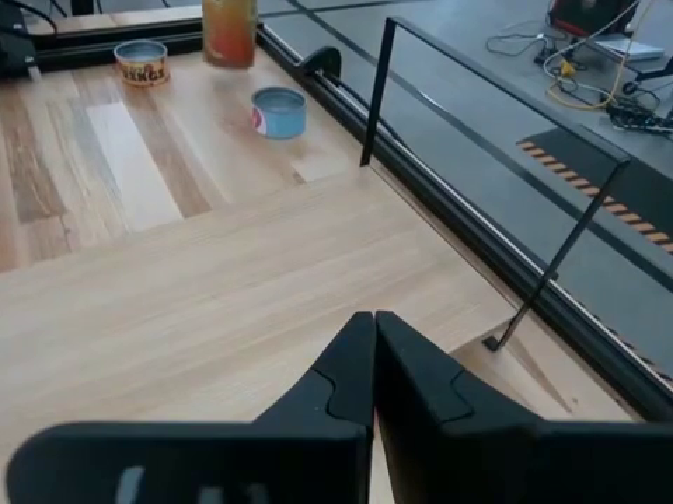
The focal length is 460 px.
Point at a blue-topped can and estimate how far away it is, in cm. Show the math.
Position in the image: (279, 104)
Edge pixels: (253, 112), (306, 112)
Size in pixels = 306 - 253 = 53 px
Actual size ~ 6.1 cm
Distance = focal length * actual size / size in pixels = 460 * 6.1 / 53 = 52.9 cm
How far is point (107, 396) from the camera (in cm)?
25.8
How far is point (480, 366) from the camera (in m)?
0.344
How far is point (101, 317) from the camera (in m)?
0.295
